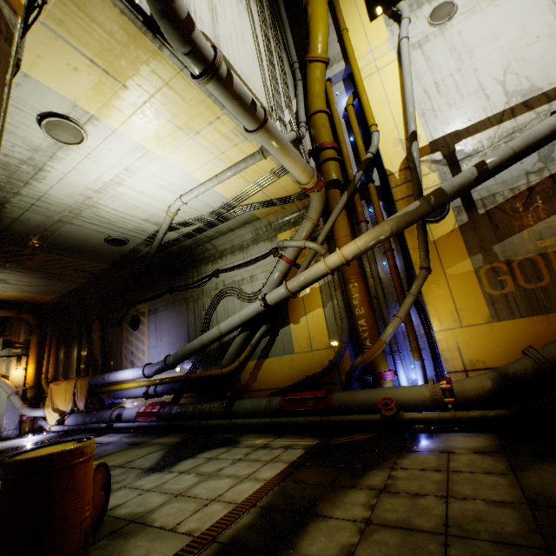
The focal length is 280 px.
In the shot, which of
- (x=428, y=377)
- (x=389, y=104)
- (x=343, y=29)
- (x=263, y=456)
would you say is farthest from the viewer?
(x=343, y=29)

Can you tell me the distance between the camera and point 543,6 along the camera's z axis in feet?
24.6

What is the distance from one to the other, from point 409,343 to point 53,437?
15220mm

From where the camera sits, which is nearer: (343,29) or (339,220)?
(339,220)

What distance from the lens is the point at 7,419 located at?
14.3 meters

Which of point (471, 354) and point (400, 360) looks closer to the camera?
point (471, 354)

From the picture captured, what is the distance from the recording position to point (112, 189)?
8047 mm

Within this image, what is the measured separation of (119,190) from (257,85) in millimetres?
4952

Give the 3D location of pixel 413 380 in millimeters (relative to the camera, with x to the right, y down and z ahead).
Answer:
(3853, 2912, 7930)

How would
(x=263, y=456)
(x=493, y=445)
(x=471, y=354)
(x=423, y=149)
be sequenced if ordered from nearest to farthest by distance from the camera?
(x=493, y=445)
(x=263, y=456)
(x=471, y=354)
(x=423, y=149)

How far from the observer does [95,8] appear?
164 inches

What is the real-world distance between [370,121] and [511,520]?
9.90 metres

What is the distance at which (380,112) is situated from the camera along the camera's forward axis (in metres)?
9.42

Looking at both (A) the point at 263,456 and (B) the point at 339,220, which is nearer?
(A) the point at 263,456

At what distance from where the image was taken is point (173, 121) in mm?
6172

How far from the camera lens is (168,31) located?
4.21 m

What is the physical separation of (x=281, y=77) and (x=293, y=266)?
6.64m

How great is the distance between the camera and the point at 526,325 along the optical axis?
6.53 meters

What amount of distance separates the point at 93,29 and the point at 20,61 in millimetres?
1747

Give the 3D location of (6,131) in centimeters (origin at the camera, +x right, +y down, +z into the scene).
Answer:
(-572, -308, 586)

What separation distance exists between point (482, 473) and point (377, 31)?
43.2 ft

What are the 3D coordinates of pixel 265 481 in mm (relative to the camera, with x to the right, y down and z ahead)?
(-199, 3223, 4398)

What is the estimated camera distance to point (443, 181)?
802 cm
